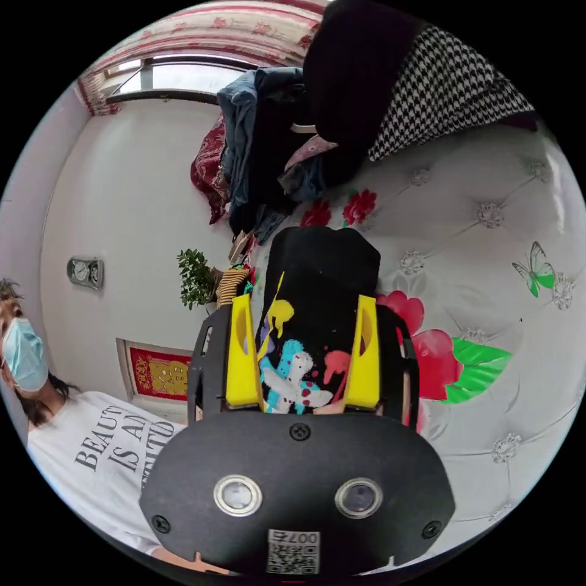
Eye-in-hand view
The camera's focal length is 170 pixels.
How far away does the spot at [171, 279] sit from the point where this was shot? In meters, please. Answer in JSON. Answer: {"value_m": 1.36}
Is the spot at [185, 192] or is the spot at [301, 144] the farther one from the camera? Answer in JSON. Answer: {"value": "spot at [185, 192]"}
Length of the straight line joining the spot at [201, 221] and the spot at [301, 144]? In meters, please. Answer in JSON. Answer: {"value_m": 1.43}
